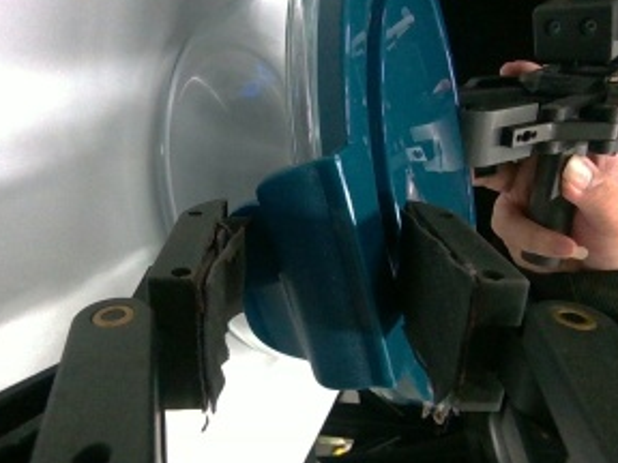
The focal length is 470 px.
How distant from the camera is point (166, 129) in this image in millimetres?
132

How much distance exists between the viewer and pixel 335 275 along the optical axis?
0.284 feet

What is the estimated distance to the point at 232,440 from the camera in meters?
0.16

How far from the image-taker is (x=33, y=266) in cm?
9.8

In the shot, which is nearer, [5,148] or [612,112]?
[5,148]

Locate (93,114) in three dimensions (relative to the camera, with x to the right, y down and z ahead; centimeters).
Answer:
(-5.6, -3.0, 11.6)

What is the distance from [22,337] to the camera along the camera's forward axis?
0.10 metres

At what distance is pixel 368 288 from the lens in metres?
0.09

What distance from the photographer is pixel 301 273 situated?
8.9cm

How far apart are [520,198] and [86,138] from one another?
0.26m

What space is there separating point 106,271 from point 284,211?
0.06 meters

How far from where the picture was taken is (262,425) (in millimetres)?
172

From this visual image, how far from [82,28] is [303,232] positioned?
0.271ft

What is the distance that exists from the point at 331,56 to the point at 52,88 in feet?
0.22

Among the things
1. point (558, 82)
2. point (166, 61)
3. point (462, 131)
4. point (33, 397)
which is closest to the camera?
point (33, 397)

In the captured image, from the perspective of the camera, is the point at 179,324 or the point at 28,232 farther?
the point at 28,232

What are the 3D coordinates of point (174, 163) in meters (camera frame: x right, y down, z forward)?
(-0.040, -0.020, 0.135)

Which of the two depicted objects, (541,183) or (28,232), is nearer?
(28,232)

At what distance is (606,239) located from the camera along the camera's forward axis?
0.28m

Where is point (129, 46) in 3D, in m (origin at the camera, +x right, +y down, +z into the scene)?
(-0.051, -0.053, 0.129)

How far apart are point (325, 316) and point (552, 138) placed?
6.71 inches

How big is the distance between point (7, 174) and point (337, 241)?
7.2 cm

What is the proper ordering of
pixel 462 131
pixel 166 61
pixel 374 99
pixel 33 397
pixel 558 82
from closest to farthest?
pixel 33 397 → pixel 374 99 → pixel 166 61 → pixel 462 131 → pixel 558 82
